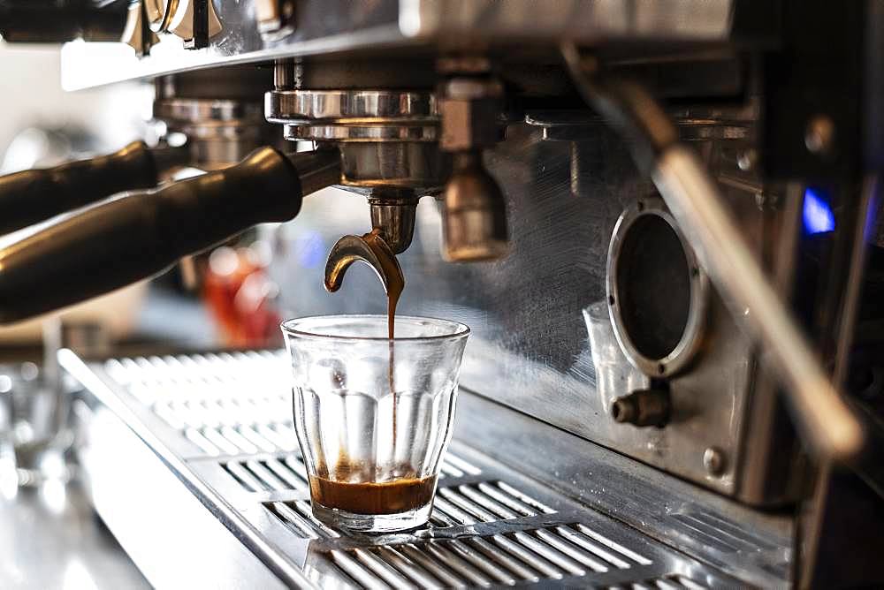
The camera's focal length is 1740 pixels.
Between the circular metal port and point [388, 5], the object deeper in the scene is the circular metal port.
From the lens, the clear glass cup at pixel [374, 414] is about 75.4 centimetres away.
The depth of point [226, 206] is 67.0 centimetres.
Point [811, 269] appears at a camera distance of 62.8 centimetres.
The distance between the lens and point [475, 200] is 60.4 centimetres.
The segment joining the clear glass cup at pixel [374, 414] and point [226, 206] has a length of 13.2 centimetres.
